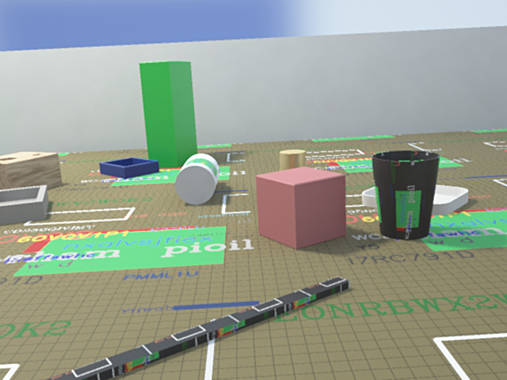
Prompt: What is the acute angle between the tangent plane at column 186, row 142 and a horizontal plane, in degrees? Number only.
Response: 90

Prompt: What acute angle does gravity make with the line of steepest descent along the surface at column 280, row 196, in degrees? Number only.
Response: 0

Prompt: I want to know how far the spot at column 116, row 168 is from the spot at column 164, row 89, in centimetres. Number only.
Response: 14.4

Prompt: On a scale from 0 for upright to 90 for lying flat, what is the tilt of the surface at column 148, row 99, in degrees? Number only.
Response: 0

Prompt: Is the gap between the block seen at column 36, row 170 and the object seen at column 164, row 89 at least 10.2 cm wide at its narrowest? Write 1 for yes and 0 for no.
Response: 1

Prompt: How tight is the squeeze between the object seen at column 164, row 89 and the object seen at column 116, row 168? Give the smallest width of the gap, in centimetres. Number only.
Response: 1.1

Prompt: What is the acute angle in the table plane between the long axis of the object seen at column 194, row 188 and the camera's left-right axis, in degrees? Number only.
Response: 90

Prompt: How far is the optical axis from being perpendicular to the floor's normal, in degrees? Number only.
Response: 13

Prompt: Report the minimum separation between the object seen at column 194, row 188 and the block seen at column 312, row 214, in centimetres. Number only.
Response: 13.0

